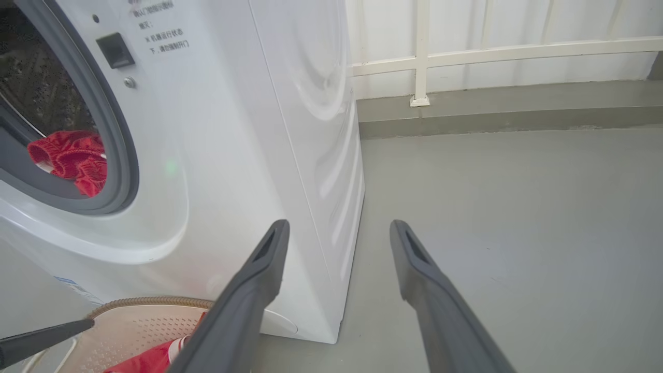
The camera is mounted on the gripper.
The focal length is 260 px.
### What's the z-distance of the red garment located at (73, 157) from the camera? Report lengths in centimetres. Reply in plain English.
Roughly 32.3cm.

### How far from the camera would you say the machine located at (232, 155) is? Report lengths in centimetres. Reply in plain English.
Around 18.1cm.

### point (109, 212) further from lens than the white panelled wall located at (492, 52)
nope

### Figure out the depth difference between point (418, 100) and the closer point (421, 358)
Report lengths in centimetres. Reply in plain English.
About 48.5cm further away.

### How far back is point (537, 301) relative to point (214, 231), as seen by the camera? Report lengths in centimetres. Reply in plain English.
Depth difference is 14.2cm.

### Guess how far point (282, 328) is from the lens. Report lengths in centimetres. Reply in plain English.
I'd say 36.7cm.

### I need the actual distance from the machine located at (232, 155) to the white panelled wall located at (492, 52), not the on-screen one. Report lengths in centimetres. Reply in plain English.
Approximately 87.8cm.

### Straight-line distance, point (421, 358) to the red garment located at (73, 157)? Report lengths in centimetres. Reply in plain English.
55.6cm

